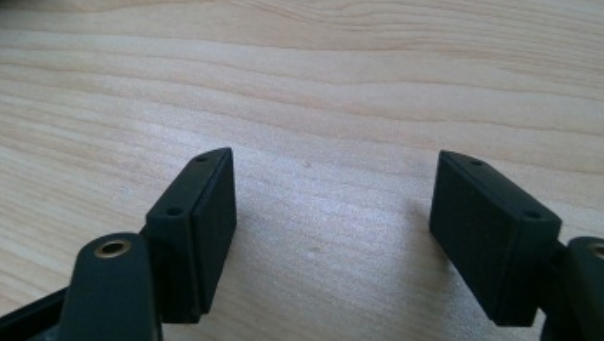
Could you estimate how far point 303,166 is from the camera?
0.378 ft

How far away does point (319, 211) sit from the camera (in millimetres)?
108

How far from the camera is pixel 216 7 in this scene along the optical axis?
15.0cm

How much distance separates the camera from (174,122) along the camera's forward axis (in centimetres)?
12.3

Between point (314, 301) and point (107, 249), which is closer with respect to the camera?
point (107, 249)

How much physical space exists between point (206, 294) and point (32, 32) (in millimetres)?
136

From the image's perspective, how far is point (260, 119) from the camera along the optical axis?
0.123 m

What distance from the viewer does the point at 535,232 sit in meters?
0.065

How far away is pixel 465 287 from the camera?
0.320ft

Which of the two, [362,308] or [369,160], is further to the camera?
[369,160]

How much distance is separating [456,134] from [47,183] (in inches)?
4.97

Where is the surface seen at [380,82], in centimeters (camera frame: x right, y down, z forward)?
(2.7, -3.1, 13.1)

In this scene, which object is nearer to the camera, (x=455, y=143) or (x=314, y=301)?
(x=314, y=301)

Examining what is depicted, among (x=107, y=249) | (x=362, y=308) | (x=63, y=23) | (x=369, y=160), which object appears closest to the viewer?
(x=107, y=249)

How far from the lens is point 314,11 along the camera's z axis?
0.149m

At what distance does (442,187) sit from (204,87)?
0.085m

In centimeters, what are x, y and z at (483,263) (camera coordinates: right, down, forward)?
(3.6, 1.8, 7.4)

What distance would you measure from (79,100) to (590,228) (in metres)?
0.163

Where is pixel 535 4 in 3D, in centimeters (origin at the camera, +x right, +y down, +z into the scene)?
(9.5, -6.8, 15.2)

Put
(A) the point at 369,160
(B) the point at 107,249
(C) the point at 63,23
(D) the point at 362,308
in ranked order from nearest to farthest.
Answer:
1. (B) the point at 107,249
2. (D) the point at 362,308
3. (A) the point at 369,160
4. (C) the point at 63,23

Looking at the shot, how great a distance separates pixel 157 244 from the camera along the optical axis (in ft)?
0.213

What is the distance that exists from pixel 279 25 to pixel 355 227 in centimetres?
8.5

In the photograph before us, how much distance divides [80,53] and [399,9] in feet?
0.402
